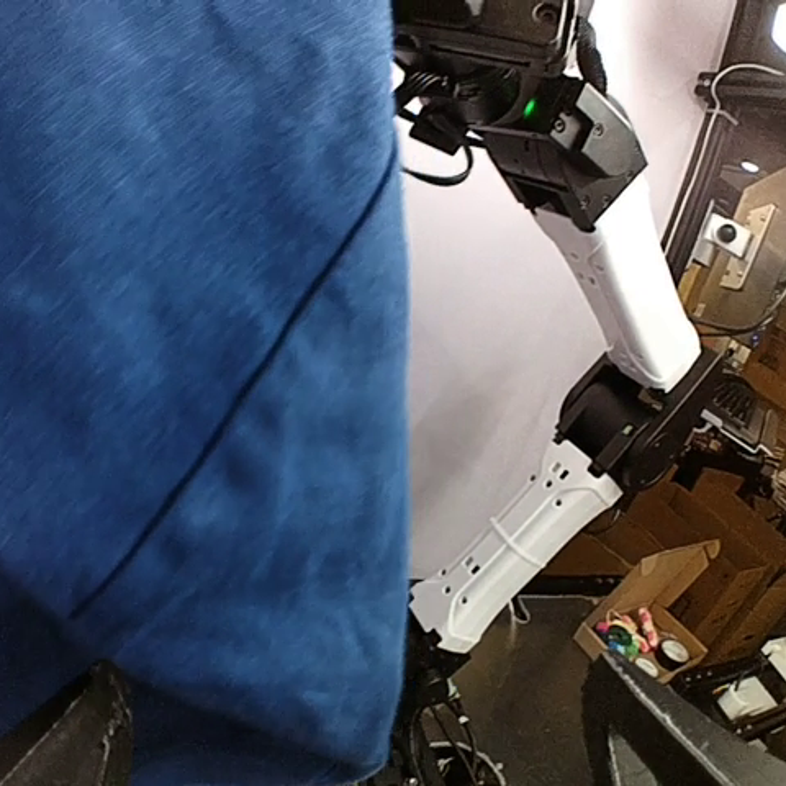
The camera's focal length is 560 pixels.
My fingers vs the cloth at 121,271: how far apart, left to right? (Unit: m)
Left 0.030 meters.
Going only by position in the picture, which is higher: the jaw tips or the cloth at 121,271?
The cloth at 121,271.
